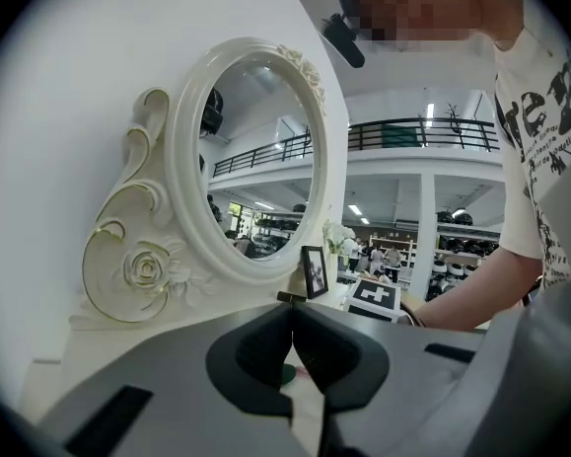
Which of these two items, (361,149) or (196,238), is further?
(361,149)

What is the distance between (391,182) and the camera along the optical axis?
8.485ft

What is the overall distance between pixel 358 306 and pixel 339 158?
787mm

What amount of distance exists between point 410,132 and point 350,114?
65.01 inches

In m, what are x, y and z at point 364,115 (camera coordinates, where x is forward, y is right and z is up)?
(2.934, 1.946, 2.837)

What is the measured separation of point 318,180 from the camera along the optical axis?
1.877 ft

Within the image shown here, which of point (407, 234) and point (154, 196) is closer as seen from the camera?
point (154, 196)

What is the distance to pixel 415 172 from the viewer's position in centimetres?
194.8

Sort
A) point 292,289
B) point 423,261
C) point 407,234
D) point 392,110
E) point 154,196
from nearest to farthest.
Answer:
point 154,196
point 292,289
point 423,261
point 392,110
point 407,234

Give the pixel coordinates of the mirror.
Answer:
(256, 161)

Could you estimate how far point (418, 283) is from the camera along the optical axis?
1.863 meters

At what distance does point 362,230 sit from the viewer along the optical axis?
5128 millimetres

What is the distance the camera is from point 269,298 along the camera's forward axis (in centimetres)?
37.6

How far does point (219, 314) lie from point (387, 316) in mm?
284

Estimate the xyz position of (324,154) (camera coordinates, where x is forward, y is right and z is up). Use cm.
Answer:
(55.3, 15.7, 29.9)

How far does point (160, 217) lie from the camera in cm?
17.0

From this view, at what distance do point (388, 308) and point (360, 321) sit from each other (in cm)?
10.6

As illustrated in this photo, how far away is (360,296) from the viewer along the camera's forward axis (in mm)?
162
